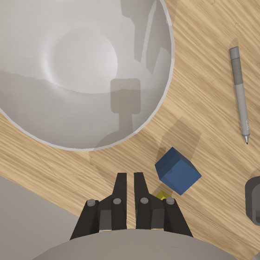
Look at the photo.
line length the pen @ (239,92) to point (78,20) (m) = 0.200
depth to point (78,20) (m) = 0.175
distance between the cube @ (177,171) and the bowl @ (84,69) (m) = 0.162
